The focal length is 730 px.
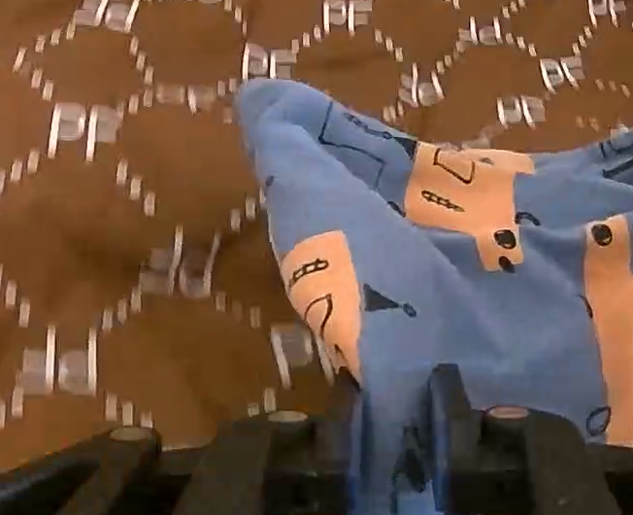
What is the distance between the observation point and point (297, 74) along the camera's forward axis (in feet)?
1.380

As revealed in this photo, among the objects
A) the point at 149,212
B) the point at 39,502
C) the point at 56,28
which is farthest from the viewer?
the point at 56,28

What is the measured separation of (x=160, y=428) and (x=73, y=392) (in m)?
0.038

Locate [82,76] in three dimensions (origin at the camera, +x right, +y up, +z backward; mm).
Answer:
(-117, 86, -333)

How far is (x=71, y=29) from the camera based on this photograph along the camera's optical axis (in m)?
0.353

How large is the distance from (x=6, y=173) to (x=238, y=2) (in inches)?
8.05

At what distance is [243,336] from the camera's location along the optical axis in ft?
0.985

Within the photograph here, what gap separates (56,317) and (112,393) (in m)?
0.041

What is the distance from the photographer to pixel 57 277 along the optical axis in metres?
0.285

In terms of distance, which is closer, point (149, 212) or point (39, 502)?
point (39, 502)

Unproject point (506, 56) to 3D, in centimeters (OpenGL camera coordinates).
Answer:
(12.7, 13.5, -46.0)

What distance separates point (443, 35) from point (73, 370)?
13.00 inches

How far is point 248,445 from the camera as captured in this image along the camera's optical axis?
0.094 metres

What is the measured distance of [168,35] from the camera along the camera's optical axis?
386mm

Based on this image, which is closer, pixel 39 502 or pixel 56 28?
pixel 39 502

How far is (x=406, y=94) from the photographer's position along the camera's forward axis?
1.418 feet

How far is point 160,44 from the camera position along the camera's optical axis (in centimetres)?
38.1

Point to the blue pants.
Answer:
[544, 293]
